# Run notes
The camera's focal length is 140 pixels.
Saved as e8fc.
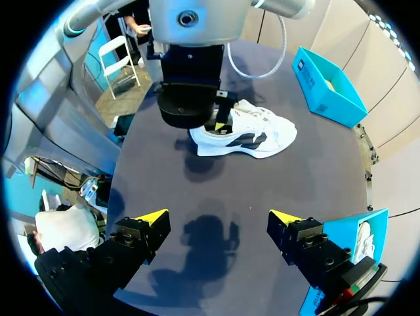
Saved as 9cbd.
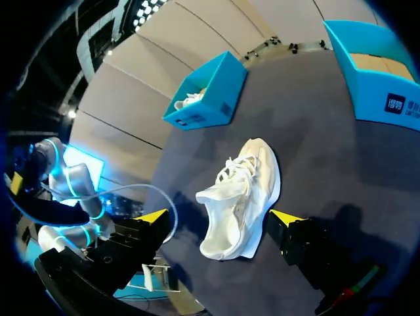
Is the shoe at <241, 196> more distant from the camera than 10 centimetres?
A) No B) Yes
B
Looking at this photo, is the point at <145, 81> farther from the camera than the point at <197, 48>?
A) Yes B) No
B
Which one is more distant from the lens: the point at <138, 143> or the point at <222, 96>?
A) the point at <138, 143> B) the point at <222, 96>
A
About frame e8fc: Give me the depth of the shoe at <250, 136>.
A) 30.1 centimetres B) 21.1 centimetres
A
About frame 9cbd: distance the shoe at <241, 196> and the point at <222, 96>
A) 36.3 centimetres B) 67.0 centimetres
A
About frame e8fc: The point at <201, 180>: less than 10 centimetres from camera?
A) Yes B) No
B
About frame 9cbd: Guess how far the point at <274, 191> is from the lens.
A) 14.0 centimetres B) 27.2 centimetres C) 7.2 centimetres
B
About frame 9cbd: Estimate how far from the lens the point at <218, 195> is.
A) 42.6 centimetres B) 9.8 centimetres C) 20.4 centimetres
C
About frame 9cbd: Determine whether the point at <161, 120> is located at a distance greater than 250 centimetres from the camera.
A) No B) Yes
A
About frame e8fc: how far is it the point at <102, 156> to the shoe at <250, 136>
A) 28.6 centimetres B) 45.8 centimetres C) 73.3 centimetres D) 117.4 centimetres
C
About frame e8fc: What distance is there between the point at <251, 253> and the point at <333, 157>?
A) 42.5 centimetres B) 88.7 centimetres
A
